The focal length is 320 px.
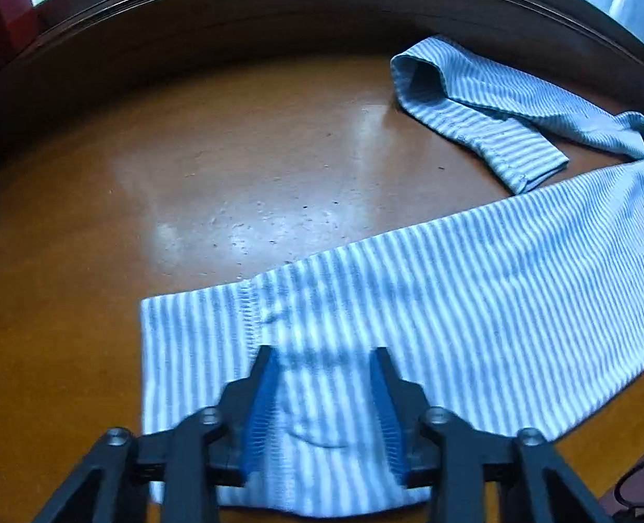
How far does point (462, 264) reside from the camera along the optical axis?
137 mm

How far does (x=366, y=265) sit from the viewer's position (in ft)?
0.44

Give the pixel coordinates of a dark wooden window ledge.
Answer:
(280, 3)

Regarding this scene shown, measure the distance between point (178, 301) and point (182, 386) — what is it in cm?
3.9

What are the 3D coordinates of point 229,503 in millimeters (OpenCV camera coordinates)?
(-36, 93, 93)

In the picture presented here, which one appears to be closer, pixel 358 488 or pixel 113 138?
pixel 358 488

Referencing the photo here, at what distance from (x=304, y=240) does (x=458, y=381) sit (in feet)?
0.31

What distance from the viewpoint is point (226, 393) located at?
0.09 metres

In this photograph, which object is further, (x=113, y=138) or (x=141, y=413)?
(x=113, y=138)

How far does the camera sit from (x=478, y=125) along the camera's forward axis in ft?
0.66

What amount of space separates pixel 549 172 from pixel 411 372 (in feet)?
0.57

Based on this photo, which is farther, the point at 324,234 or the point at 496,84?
the point at 496,84

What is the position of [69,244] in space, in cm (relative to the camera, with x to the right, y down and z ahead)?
(-15.9, -1.2, 15.5)

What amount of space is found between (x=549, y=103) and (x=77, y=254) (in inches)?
15.77

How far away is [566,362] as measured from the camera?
0.375 ft

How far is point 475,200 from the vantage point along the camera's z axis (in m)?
0.17

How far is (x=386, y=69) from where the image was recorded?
23.8 centimetres

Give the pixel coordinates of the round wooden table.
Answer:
[239,164]

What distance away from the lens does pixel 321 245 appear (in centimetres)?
15.1
